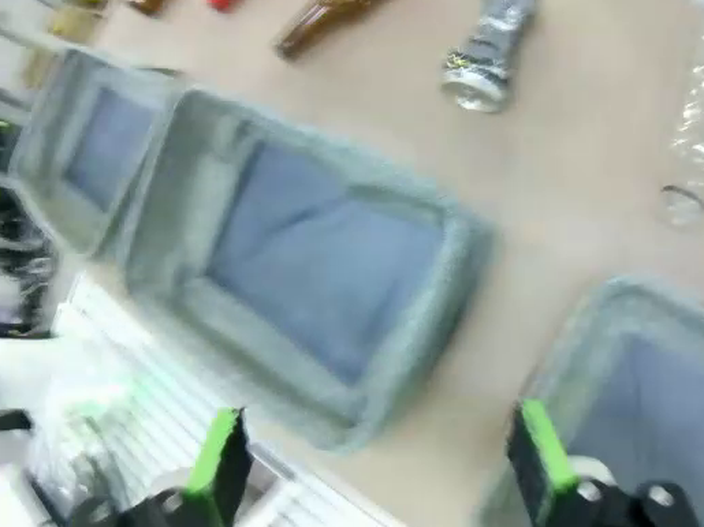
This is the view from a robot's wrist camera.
Distance of the Can basket @ <613, 310> from the lens (centimeters)? Roughly is fine.
Answer: about 34 cm
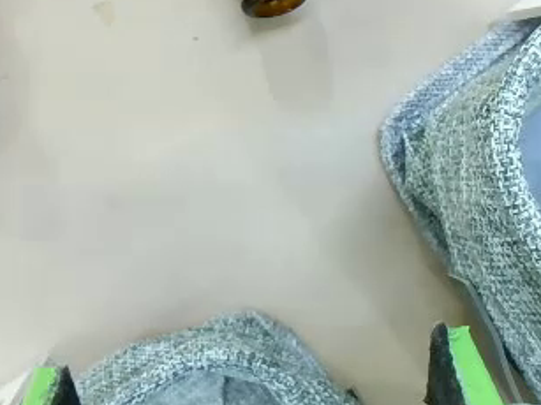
Distance of the point at <501, 50> from the lens (centimeters)? Roughly is fine.
Answer: about 24 cm
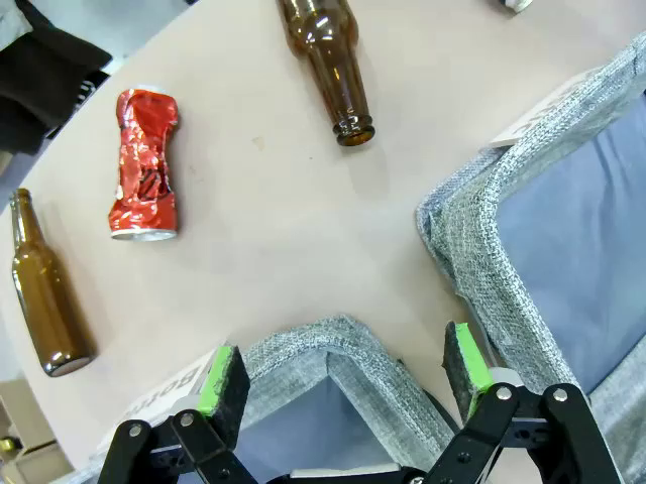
Distance of the red crushed can @ <141, 166> from the lens (centimeters)? Roughly is fine.
Answer: about 24 cm
